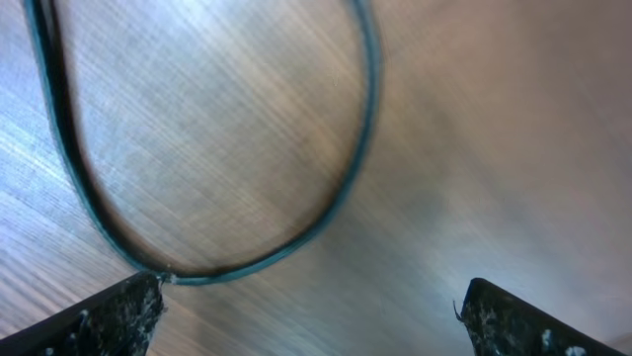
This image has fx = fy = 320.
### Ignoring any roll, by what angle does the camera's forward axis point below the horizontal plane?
74°

